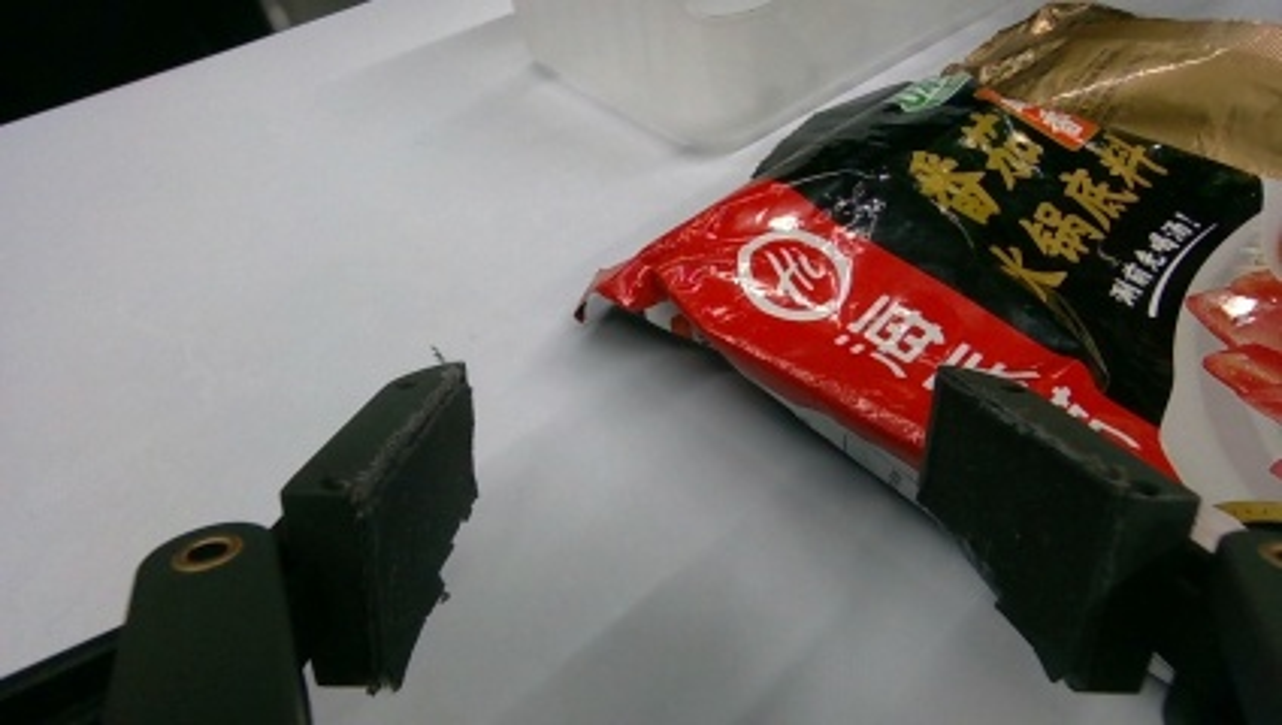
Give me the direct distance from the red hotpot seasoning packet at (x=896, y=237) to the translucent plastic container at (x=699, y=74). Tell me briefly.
Approximately 0.102m.
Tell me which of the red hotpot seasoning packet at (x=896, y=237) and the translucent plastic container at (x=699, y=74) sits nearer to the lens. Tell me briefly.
That's the red hotpot seasoning packet.
